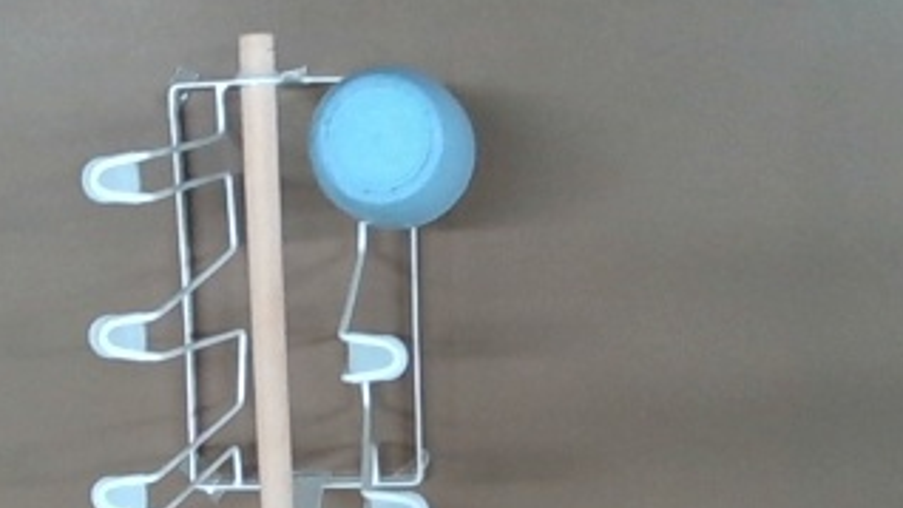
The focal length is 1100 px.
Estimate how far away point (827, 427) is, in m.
0.623
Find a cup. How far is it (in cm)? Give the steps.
Pixel: (390, 146)
Opposite edges: (308, 148), (475, 148)
Size in the image = 475 − 308 = 167 px
Physical size ≈ 7.3 cm
Distance from the camera = focal length × physical size / size in the image = 1100 × 7.3 / 167 = 48.1 cm
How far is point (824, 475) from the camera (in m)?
0.628
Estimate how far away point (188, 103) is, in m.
0.605
